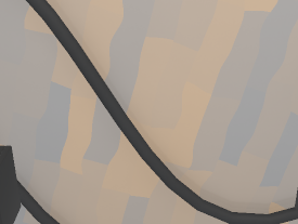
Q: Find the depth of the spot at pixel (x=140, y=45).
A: 8.5 inches.
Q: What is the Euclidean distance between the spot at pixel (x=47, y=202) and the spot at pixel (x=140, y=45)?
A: 4.1 inches.
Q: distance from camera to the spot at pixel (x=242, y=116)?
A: 9.1 inches.
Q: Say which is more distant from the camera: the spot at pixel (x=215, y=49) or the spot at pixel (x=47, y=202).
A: The spot at pixel (x=47, y=202).
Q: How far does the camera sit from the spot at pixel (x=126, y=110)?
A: 9.1 inches.
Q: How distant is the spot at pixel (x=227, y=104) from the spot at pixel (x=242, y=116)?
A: 0.4 inches.
